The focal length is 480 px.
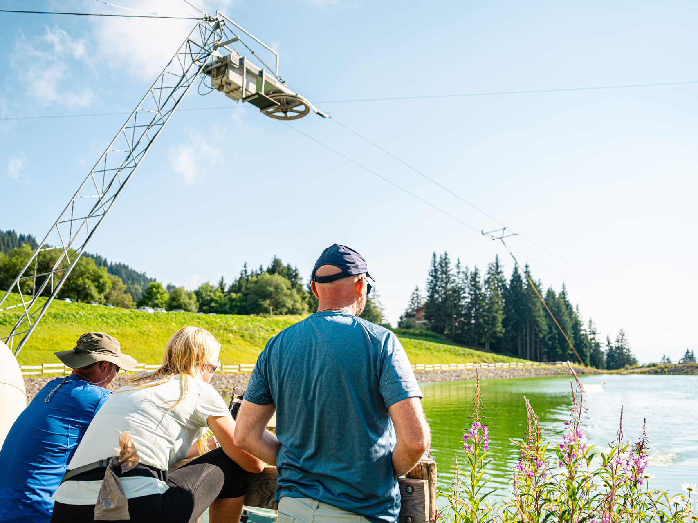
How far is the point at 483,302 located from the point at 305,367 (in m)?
70.4

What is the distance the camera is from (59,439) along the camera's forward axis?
8.05 feet

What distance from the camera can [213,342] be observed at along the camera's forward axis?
237 cm

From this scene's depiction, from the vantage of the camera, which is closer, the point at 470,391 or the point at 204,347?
the point at 204,347

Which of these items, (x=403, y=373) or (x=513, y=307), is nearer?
(x=403, y=373)

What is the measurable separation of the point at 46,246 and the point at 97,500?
10.1m

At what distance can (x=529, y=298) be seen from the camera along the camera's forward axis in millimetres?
69088

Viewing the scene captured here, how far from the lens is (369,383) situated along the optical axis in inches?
61.7

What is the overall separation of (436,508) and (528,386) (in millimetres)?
31883

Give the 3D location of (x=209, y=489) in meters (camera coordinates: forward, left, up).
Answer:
(1.99, 0.57, -0.93)

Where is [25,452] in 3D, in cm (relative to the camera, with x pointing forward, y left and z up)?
(239, 157, -94)

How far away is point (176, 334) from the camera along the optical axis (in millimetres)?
2287

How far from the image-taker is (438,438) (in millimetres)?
12153

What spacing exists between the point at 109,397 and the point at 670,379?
154 feet

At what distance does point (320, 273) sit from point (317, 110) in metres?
8.50

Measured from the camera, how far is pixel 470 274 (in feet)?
237

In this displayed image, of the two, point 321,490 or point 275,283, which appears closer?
point 321,490

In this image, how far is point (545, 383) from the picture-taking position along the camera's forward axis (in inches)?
1349

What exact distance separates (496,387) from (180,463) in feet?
98.7

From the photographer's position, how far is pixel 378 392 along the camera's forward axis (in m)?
1.60

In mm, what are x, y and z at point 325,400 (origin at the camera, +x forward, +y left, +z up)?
(1585, 77, -456)

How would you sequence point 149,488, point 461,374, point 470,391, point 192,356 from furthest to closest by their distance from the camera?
point 461,374, point 470,391, point 192,356, point 149,488

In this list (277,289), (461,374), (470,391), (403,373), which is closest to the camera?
(403,373)
